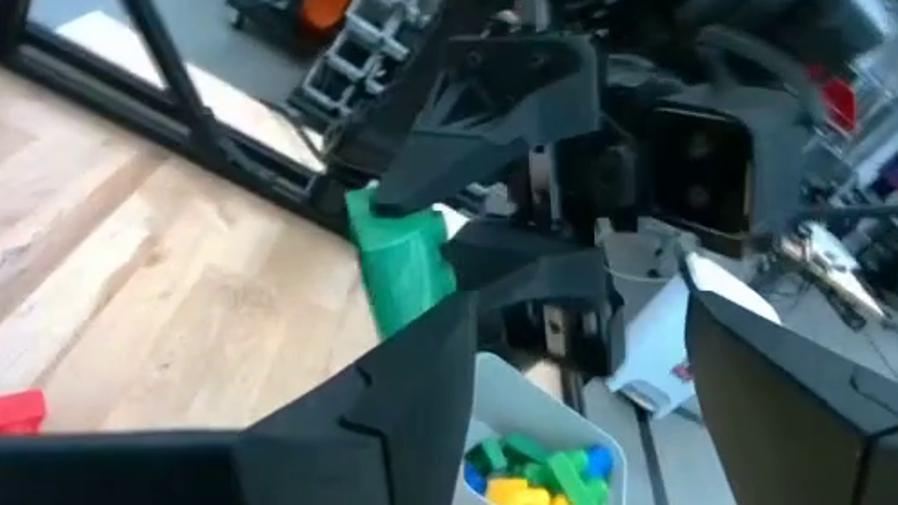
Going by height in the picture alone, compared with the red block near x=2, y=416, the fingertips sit higher.
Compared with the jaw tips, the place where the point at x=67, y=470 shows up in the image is lower.
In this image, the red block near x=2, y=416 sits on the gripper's left.
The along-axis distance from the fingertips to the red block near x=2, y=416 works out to 19.2 cm.
